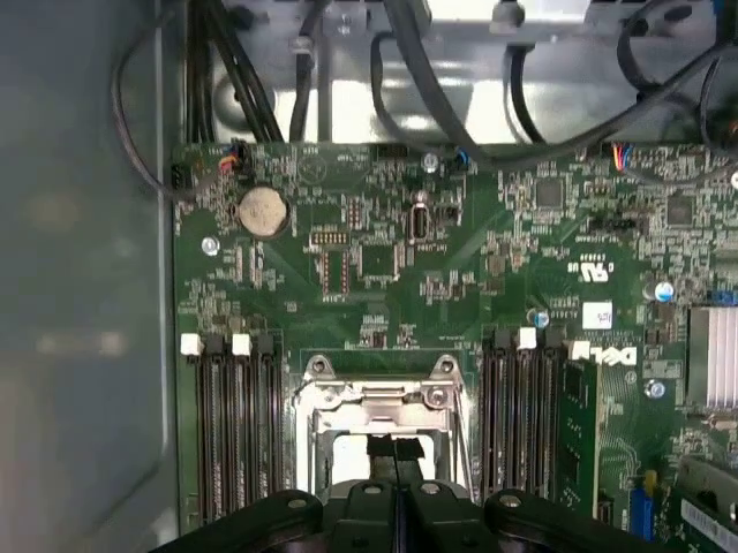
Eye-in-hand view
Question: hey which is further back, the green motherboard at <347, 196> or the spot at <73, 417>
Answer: My answer is the green motherboard at <347, 196>.

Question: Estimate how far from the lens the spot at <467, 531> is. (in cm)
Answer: Looks like 9.3 centimeters.

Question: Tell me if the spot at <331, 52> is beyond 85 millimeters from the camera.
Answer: Yes

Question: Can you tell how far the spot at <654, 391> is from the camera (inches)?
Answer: 7.9 inches, roughly.

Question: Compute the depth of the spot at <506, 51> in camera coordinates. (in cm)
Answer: I'd say 20.8 centimeters.

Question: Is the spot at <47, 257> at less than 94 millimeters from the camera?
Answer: No

